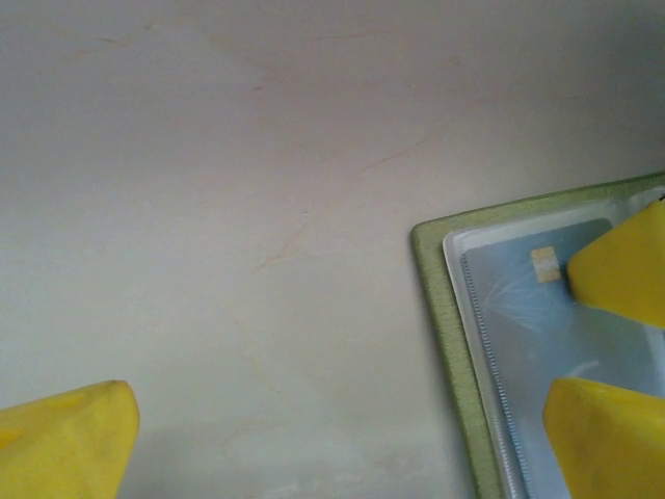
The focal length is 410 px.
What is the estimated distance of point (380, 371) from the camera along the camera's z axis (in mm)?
135

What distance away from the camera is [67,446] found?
0.240 ft

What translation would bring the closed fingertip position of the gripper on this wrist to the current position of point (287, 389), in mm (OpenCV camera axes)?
(-16, 10, 38)

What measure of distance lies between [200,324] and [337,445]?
2.32 inches

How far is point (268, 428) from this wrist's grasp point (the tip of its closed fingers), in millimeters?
48

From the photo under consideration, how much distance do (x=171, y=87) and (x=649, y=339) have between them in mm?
186

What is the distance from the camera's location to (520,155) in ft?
0.47

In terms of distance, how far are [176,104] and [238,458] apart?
11.7 cm

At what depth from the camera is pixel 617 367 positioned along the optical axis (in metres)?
0.14

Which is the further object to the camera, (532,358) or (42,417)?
(532,358)

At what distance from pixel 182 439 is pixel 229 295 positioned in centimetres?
4.7

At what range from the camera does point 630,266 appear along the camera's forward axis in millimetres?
109

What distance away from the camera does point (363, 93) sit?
5.56 inches

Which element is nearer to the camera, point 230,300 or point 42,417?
point 42,417

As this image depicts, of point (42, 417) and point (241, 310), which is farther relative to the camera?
point (241, 310)

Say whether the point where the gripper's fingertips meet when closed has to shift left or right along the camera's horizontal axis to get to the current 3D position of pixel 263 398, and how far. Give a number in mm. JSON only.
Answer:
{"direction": "left", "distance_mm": 24}

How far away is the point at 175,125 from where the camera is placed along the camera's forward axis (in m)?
0.14

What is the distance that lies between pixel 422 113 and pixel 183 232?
0.09 metres

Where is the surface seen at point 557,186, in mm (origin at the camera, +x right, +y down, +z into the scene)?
(80, -22, 145)

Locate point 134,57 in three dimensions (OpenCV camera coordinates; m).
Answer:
(-0.066, -0.064, 0.135)

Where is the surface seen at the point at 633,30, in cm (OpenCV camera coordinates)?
(11.3, -8.2, 15.3)

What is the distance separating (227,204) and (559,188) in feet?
0.38

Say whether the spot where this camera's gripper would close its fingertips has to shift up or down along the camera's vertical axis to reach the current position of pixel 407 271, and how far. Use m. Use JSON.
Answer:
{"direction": "up", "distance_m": 0.027}

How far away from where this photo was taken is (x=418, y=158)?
0.14 meters

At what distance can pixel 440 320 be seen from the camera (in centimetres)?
13.7
